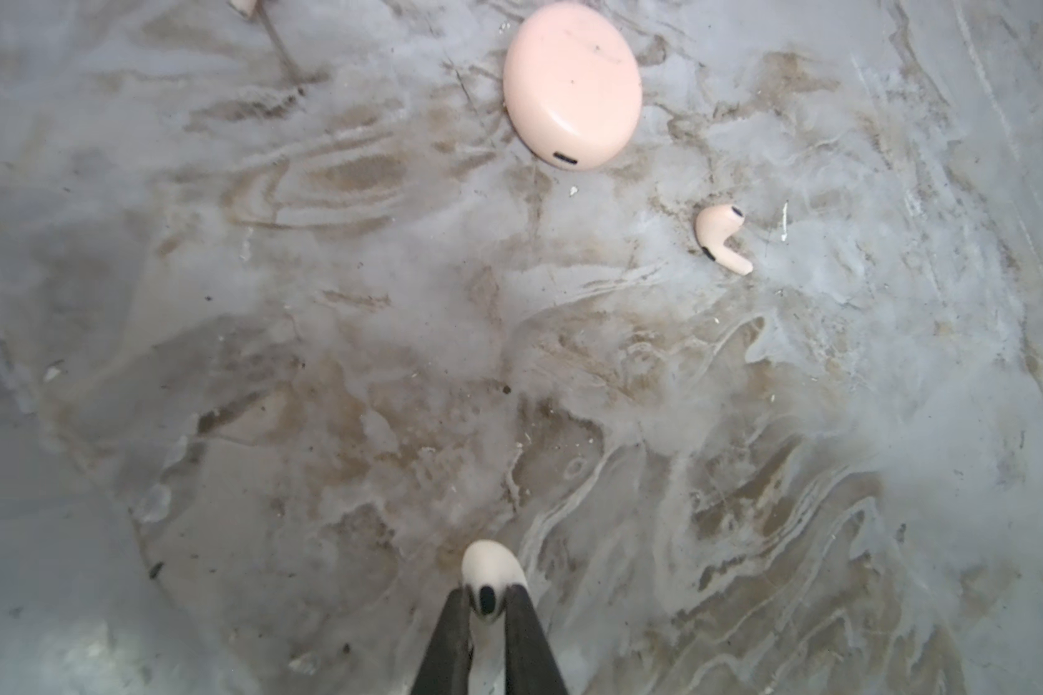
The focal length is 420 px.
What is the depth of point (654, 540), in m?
0.148
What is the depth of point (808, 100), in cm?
20.8
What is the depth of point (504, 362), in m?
0.135
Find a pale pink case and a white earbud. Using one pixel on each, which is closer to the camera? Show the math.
Pale pink case: at (570, 73), depth ≈ 13.3 cm
White earbud: at (720, 219), depth ≈ 16.0 cm
Depths: 13.3 < 16.0
Closer to the camera: pale pink case
